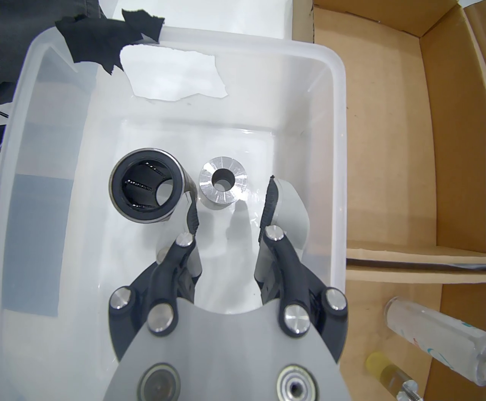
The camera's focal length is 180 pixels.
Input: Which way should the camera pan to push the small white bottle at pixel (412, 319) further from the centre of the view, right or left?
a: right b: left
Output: b
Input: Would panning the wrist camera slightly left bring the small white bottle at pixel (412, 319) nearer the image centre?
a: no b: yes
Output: a
